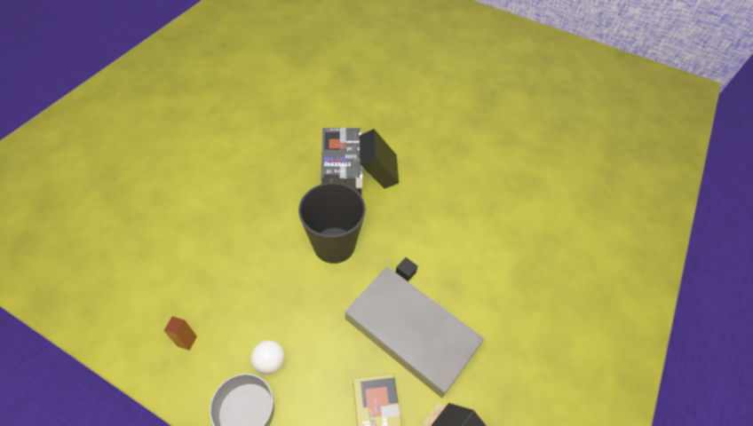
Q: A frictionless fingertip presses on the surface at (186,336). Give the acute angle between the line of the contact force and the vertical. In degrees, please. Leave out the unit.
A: 90
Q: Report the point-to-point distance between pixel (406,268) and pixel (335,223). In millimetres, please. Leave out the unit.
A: 128
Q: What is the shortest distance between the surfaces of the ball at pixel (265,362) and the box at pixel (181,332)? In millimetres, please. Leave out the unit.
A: 82
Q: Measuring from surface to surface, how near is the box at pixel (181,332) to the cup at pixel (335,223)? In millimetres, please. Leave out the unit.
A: 180
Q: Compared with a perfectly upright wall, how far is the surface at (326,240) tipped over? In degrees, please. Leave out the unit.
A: 7
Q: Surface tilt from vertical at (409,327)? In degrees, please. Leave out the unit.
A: 90
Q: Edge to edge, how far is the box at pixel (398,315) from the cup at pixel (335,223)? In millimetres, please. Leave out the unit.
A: 53
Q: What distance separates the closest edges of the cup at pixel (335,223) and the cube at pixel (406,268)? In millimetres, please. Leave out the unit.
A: 65
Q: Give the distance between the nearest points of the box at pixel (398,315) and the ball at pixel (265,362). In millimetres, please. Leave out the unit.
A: 89
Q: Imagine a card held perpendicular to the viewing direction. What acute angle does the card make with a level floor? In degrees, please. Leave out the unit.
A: 35
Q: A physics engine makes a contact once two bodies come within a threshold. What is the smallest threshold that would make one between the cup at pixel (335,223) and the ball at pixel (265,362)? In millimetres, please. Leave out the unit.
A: 133
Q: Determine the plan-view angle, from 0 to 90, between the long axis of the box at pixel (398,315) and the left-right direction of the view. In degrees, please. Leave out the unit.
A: 39
